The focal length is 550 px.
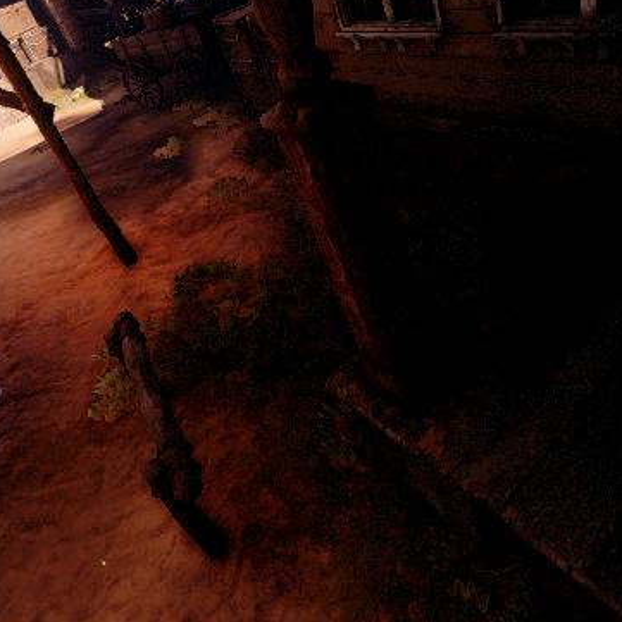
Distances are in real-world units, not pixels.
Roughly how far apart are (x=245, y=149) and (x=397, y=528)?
238 inches

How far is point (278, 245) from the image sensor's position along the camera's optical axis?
6354mm

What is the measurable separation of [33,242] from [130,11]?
1328cm

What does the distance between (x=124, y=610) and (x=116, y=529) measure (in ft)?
1.99

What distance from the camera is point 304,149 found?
2099 mm

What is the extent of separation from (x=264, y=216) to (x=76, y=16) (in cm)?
1434

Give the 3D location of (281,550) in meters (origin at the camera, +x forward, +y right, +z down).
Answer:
(3.76, -0.18, 1.46)

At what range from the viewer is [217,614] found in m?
3.61

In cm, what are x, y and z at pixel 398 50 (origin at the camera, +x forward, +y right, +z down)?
(514, 88, -261)

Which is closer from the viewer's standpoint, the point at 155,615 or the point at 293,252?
the point at 155,615

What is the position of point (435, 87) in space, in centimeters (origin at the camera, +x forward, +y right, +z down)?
(510, 122, -222)

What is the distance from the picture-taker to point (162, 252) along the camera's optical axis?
7.12 m

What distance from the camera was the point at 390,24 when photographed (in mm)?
5002

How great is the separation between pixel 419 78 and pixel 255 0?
152 inches

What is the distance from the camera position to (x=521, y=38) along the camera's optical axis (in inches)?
157

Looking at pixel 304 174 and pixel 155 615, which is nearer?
pixel 304 174

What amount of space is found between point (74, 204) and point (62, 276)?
7.81 ft

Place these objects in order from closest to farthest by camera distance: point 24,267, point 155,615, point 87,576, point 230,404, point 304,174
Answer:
1. point 304,174
2. point 155,615
3. point 87,576
4. point 230,404
5. point 24,267

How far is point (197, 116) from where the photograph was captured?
1093 centimetres

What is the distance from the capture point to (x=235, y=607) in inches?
142

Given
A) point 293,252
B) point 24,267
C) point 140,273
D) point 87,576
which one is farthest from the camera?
point 24,267

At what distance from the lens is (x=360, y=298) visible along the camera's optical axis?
2.59 metres

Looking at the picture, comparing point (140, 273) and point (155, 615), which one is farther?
point (140, 273)
